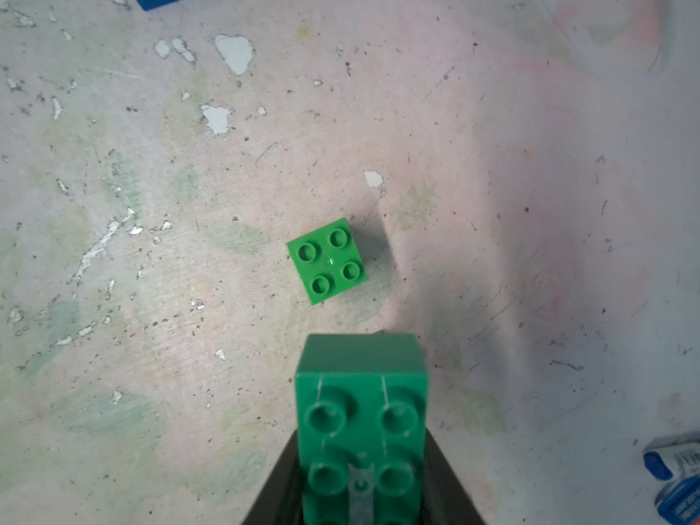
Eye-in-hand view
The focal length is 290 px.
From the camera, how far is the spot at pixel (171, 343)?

6.9 in or so.

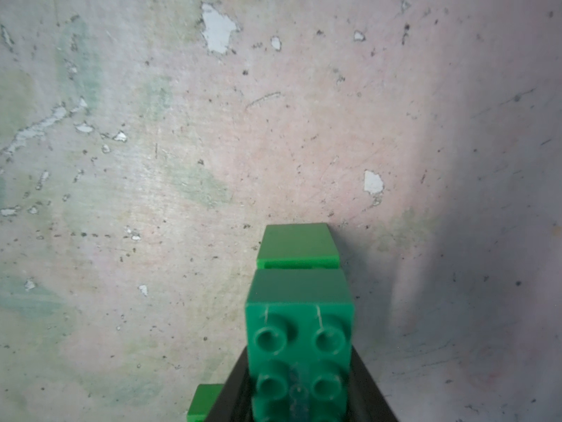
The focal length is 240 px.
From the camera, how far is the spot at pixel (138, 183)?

4.8 in or so.

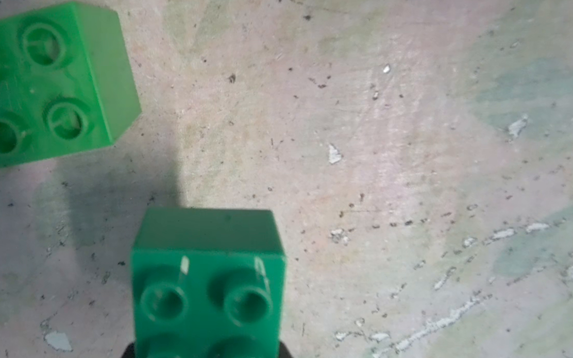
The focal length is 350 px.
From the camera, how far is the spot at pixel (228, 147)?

4.7 in or so.

